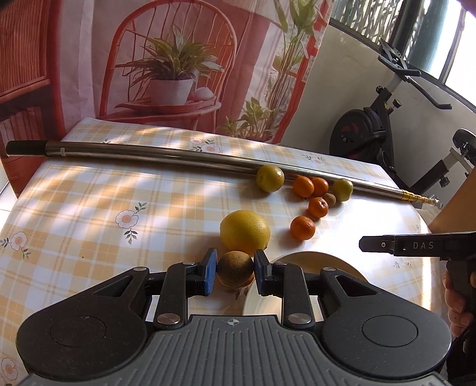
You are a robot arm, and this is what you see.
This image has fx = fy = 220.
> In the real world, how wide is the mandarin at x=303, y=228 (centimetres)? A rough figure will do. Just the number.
4
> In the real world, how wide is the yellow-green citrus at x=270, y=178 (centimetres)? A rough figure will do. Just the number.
5
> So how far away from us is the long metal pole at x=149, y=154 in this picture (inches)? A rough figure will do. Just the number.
14
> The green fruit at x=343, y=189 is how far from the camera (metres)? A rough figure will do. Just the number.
0.40
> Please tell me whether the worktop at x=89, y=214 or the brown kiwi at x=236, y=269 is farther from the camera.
worktop
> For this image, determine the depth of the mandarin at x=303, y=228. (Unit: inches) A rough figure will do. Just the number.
12
